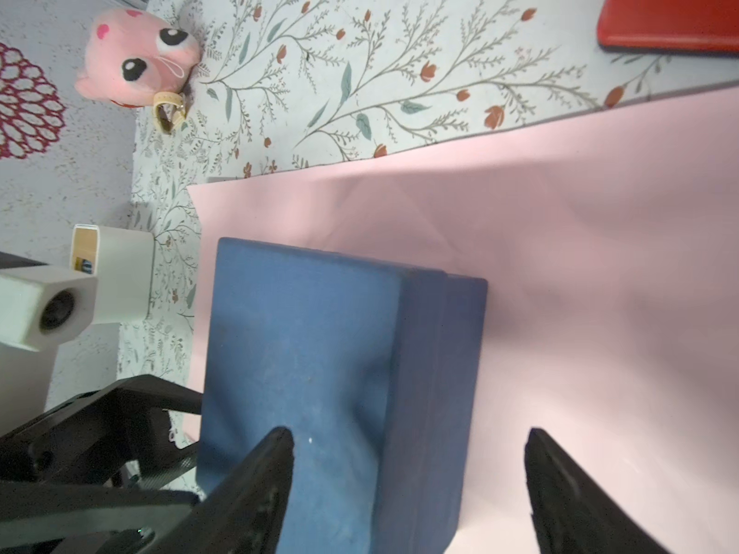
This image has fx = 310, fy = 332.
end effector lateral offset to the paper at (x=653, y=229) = Right by 10 centimetres.
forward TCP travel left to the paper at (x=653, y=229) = 5 centimetres.
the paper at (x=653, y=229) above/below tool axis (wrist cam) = Up by 5 centimetres.
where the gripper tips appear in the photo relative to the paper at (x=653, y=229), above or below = Below.
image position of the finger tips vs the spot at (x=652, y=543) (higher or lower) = Higher.
